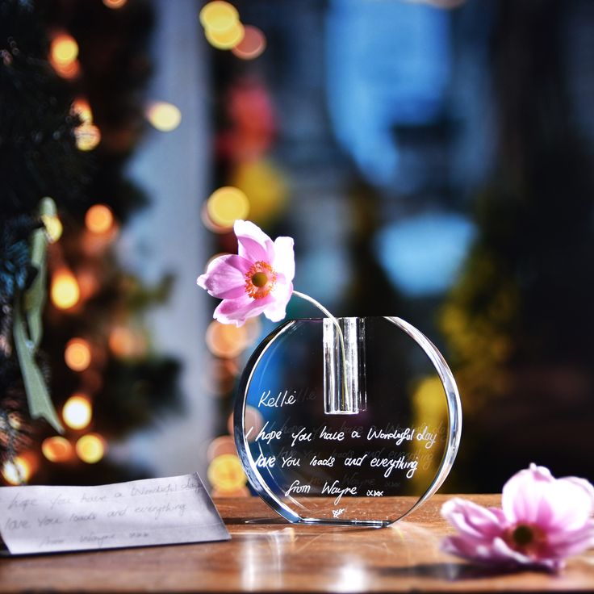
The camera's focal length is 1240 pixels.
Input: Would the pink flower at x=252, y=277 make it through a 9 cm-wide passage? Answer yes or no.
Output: yes
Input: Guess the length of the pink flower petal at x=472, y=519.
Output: 3.1 cm
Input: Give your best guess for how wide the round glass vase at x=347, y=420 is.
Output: 12.5 cm
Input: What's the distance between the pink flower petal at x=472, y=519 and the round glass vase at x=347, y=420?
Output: 12.0 cm
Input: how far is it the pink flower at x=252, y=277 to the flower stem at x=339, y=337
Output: 6.0 cm
